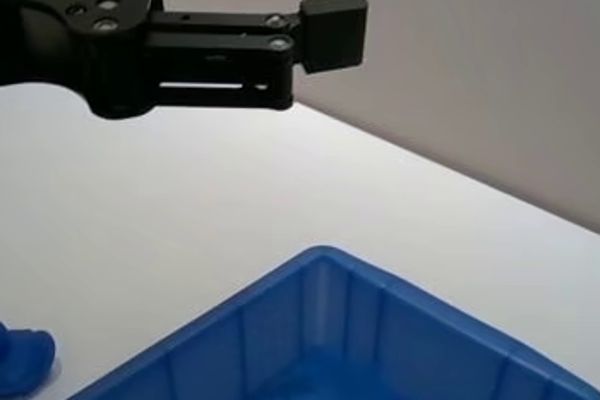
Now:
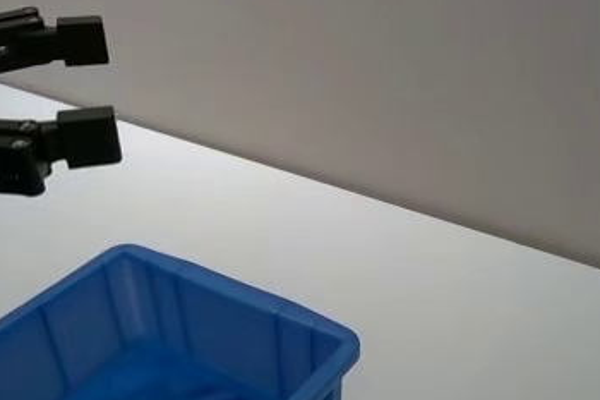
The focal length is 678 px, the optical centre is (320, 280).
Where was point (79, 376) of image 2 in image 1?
[258, 383]
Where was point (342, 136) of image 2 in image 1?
[535, 145]
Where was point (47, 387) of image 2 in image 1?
[228, 392]
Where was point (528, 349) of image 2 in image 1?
out of view
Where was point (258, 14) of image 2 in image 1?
[464, 0]
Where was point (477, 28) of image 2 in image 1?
out of view
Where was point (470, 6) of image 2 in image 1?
out of view
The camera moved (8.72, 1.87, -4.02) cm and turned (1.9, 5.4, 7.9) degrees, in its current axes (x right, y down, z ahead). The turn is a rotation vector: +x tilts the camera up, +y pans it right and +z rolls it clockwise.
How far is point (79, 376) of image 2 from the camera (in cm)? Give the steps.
Match in image 1: (258, 383)
Lens distortion: small
Corrected for the turn = (258, 383) rotated by (-1.9, -5.4, -7.9) degrees = (209, 420)
Parallax in x = 209 − 79 = 130 px
Pixels from centre = 209 − 320 = -111 px
Depth = (focal length × move right − pixels from centre × move ahead) / parallax = (678 × 8.72 − (-111) × (-4.02)) / 130 = (5912.16 − 446.22) / 130 = 5465.94 / 130 = 42.0 cm
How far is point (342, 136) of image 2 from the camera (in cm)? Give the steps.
Match in image 1: (535, 145)
Lens distortion: small
Corrected for the turn = (535, 145) rotated by (-1.9, -5.4, -7.9) degrees = (447, 148)
Parallax in x = 447 − 342 = 105 px
Pixels from centre = 447 − 320 = 127 px
Depth = (focal length × move right − pixels from centre × move ahead) / parallax = (678 × 8.72 − 127 × (-4.02)) / 105 = (5912.16 − (-510.54)) / 105 = 6422.7 / 105 = 61.2 cm
